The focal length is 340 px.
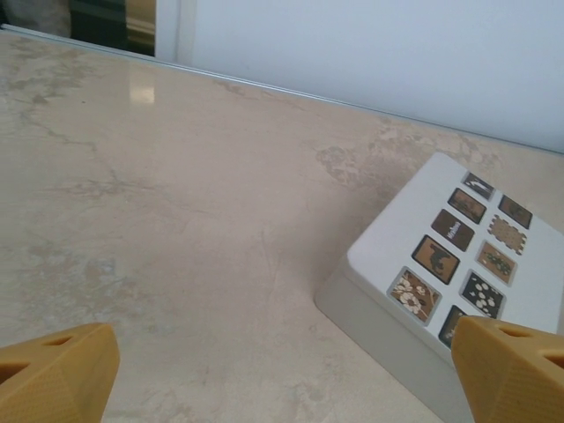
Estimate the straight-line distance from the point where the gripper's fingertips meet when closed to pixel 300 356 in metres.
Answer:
0.234

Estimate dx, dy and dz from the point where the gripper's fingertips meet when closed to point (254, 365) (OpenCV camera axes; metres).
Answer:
(-0.021, 0.098, 0.196)

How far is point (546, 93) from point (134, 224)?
842mm

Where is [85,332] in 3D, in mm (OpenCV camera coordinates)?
(-48, 31, 84)

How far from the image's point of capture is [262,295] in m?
0.333

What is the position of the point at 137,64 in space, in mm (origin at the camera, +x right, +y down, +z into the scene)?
(-214, -218, 515)

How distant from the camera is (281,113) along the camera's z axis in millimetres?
539

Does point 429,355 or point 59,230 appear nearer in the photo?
point 429,355

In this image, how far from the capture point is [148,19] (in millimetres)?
571

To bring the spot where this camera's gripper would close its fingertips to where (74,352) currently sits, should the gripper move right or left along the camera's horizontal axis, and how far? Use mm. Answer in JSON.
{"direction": "left", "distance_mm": 47}

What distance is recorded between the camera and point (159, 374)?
267 mm

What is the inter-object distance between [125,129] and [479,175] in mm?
559

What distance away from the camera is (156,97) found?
479 millimetres

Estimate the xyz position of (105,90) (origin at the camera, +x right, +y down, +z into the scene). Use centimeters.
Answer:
(-23.3, -16.0, 45.9)

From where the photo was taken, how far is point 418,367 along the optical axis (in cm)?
29.0

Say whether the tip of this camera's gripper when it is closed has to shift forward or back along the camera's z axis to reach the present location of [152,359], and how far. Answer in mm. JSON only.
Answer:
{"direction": "forward", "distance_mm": 178}

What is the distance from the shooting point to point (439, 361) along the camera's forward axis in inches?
10.58

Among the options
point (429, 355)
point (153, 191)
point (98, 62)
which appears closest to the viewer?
point (429, 355)

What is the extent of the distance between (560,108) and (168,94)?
82.3 centimetres

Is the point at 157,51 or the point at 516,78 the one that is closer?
the point at 157,51

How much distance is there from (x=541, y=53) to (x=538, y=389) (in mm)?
808

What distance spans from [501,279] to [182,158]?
0.363 meters

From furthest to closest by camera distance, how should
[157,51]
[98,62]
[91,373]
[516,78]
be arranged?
[516,78]
[157,51]
[98,62]
[91,373]

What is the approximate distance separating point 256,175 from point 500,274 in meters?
0.283

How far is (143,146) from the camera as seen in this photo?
41.3 centimetres

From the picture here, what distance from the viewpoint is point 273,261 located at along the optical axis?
36.2 cm

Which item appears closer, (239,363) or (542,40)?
(239,363)
